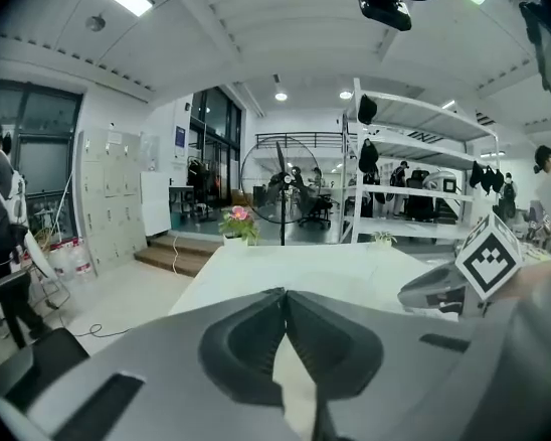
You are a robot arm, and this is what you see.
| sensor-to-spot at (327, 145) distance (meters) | 6.24 |
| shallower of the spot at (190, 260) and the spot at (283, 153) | spot at (283, 153) |
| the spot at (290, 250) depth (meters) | 0.55 |
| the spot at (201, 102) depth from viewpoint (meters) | 3.62 |
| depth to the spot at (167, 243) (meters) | 2.02 |
